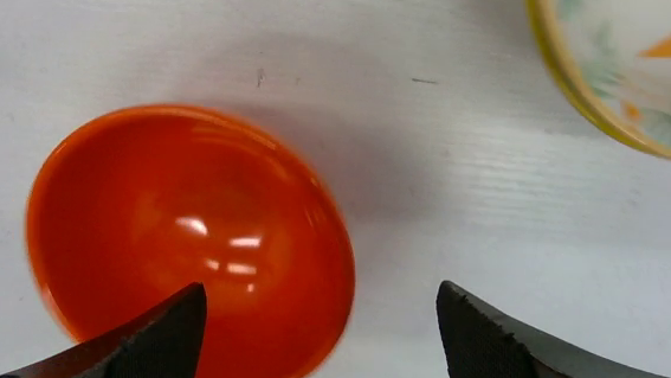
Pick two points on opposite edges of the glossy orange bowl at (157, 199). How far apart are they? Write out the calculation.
Actual span ≈ 10.0 cm
Opposite edges: (41, 171), (346, 323)
Span in pixels = √((346 − 41)² + (323 − 171)²) = 341 px
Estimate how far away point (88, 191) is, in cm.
14.7
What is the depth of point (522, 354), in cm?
8.7
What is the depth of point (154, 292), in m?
0.178
